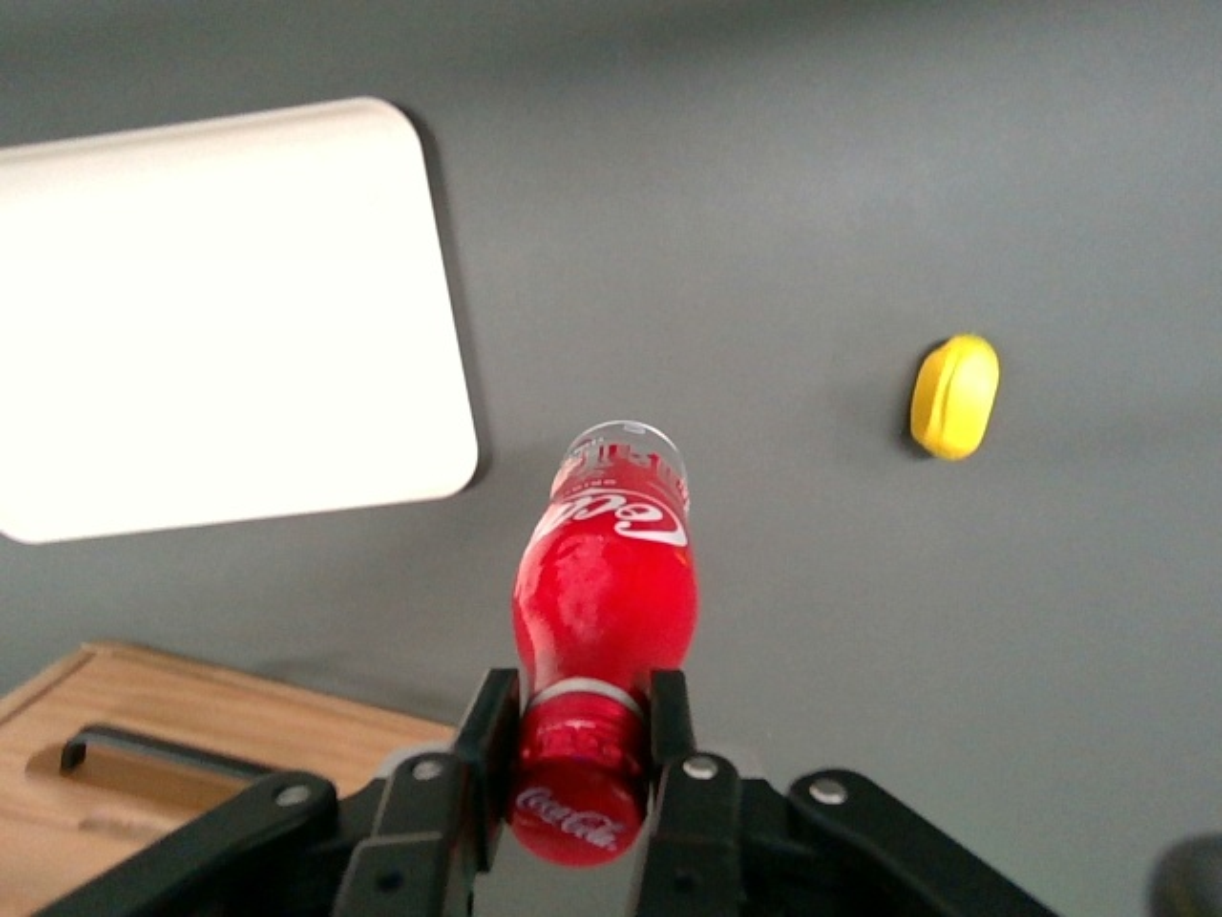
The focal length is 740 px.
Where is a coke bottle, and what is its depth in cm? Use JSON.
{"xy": [602, 595], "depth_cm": 17.1}
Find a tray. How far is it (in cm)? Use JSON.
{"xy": [231, 314], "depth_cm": 50.3}
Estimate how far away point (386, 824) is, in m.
0.096
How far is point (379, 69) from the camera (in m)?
0.459
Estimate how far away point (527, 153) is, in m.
0.472
